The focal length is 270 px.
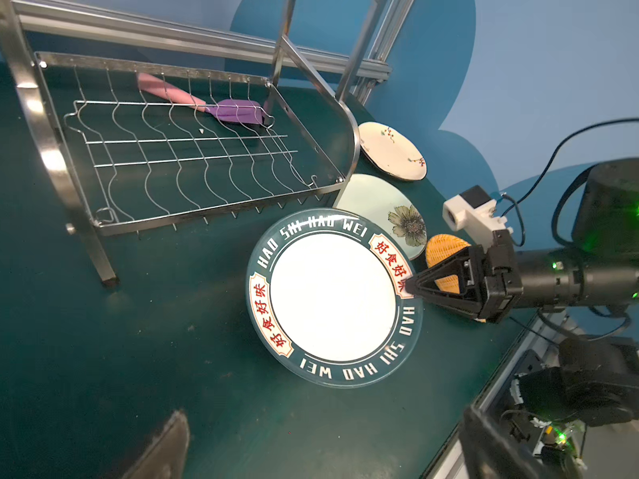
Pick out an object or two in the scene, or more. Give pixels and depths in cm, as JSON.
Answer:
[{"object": "purple spatula", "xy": [231, 111], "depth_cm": 51.1}, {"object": "pale green plate", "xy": [373, 202], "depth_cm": 52.9}, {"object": "dish rack", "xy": [50, 158], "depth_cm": 19.1}]

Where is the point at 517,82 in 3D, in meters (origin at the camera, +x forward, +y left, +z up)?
(0.583, -0.414, 0.303)

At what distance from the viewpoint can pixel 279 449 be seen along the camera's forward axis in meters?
0.249

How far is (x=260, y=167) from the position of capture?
0.469 m

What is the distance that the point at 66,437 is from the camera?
0.672 feet

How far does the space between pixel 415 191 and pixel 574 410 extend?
0.458 metres

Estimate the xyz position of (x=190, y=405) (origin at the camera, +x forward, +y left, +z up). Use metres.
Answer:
(0.245, 0.123, -0.148)

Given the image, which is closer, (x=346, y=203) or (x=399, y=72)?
(x=346, y=203)

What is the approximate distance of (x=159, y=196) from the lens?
0.364 meters

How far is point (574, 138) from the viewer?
1.758ft

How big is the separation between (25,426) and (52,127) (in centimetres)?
21.3

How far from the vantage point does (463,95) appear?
0.662m

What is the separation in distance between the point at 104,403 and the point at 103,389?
11mm

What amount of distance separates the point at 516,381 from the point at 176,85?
736 mm

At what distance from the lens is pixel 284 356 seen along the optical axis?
23.8 centimetres

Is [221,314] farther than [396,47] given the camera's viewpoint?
No

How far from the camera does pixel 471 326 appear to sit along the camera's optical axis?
44.8cm

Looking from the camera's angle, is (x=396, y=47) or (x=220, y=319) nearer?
(x=220, y=319)
